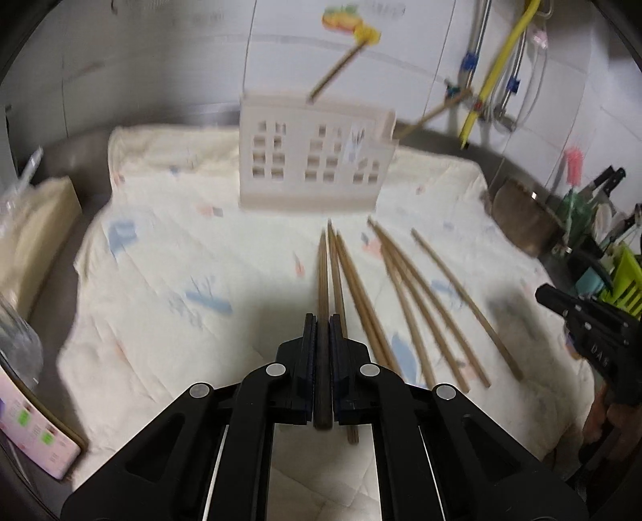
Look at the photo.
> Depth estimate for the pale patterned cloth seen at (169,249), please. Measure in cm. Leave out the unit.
22.8
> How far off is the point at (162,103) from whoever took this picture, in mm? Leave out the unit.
255
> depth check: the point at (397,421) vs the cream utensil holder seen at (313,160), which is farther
cream utensil holder seen at (313,160)
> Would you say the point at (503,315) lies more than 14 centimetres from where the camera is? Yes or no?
Yes.
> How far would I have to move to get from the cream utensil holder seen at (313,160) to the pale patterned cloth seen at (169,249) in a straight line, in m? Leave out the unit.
0.188
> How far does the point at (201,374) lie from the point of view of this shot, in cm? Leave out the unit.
15.4
